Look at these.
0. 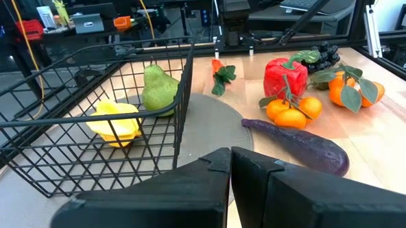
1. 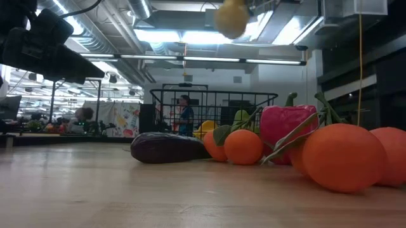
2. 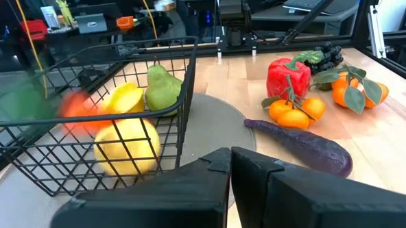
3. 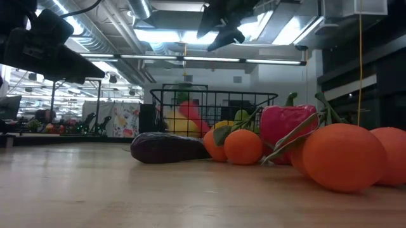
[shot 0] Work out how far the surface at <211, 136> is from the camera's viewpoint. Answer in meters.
0.358 meters
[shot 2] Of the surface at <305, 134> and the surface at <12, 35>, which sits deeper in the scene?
the surface at <12, 35>
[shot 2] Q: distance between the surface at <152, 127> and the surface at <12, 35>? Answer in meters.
2.901 meters
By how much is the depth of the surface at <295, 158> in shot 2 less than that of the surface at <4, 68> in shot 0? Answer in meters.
2.480 meters
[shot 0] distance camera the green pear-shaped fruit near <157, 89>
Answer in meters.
0.393 meters
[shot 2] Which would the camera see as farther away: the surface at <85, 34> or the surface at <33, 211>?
the surface at <85, 34>
